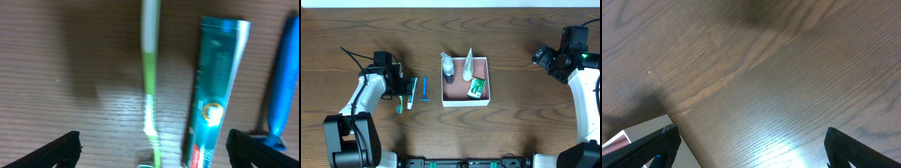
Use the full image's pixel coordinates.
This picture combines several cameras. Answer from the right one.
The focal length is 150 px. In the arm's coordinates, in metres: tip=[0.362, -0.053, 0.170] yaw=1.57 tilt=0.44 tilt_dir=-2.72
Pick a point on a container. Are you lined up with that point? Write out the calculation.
Container: pixel (630, 135)
Spot straight below the gripper: (769, 100)
Error right in the picture ≈ -0.203 m
Error up in the picture ≈ -0.049 m
Picture right, in the arm's axes = (cos(yaw), sin(yaw)) = (cos(1.57), sin(1.57)) = (0.001, 1.000)
Picture up, in the arm's axes = (-sin(yaw), cos(yaw)) = (-1.000, 0.001)
Move = error right × picture right + error up × picture up = -0.203 × (0.001, 1.000) + (-0.049) × (-1.000, 0.001) = (0.049, -0.203) m
Target = tip + move = (0.362, -0.053) + (0.049, -0.203) = (0.411, -0.256) m
Length of the move = √(0.049² + (-0.203)²) = 0.209 m
Lined up (within 0.02 m)? 0.209 ≥ 0.02, so no
